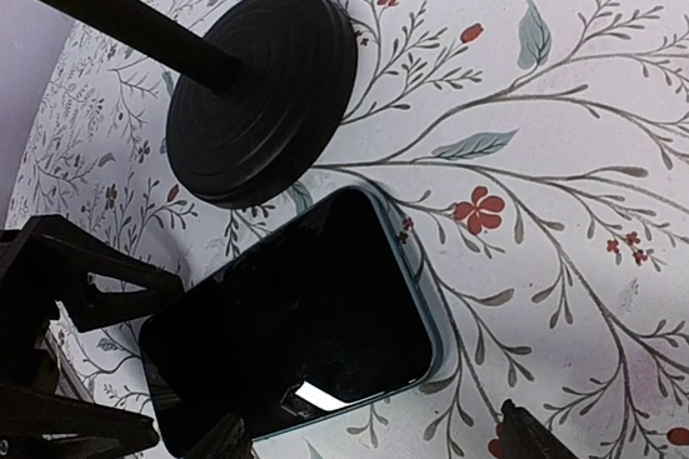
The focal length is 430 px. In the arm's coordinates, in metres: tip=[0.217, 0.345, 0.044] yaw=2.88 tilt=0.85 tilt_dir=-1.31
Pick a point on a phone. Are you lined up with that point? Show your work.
Phone: pixel (310, 328)
Going straight down, the gripper lands at: (430, 408)
Error right in the picture ≈ -0.040 m
Error up in the picture ≈ 0.027 m
Picture right, in the arm's axes = (cos(yaw), sin(yaw)) = (cos(2.88), sin(2.88)) = (-0.966, 0.259)
Picture up, in the arm's axes = (-sin(yaw), cos(yaw)) = (-0.259, -0.966)
Move = error right × picture right + error up × picture up = -0.040 × (-0.966, 0.259) + 0.027 × (-0.259, -0.966) = (0.032, -0.036) m
Goal = tip + move = (0.217, 0.345) + (0.032, -0.036) = (0.249, 0.309) m
Length of the move = √(0.032² + (-0.036)²) = 0.048 m
Lined up (within 0.02 m)? 0.048 ≥ 0.02, so no
